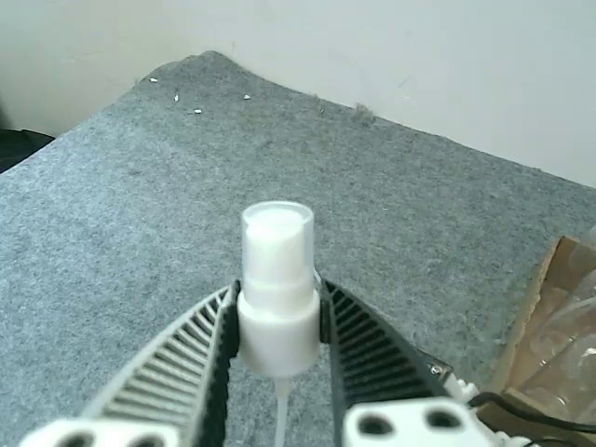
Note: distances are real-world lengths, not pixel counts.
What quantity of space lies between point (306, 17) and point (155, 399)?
49.7 centimetres

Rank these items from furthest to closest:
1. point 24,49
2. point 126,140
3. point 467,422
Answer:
point 24,49
point 126,140
point 467,422

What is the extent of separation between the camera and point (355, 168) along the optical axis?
1.523 ft

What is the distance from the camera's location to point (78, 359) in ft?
1.018

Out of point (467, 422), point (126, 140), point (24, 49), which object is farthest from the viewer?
point (24, 49)

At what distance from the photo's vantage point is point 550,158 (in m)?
0.460

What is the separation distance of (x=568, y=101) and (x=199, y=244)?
0.386 metres

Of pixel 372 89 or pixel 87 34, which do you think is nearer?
pixel 372 89

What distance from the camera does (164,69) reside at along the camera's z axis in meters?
0.583

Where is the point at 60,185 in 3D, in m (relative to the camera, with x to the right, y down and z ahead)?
(-0.242, -0.040, 0.432)

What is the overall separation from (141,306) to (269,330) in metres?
0.257

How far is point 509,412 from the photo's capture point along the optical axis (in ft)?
0.858

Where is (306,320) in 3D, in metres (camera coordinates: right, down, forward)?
(0.003, 0.027, 0.118)

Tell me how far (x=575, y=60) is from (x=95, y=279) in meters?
0.475

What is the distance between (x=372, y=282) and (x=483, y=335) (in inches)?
3.73

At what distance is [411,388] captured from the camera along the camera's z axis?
8.5 centimetres

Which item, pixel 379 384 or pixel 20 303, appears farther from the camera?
pixel 20 303

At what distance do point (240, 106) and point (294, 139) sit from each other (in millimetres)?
94

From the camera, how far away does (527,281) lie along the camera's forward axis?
1.213 feet

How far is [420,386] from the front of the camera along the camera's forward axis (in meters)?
0.085

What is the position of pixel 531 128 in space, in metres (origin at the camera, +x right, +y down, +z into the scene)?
(0.251, -0.103, 0.449)

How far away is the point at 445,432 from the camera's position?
7.1cm
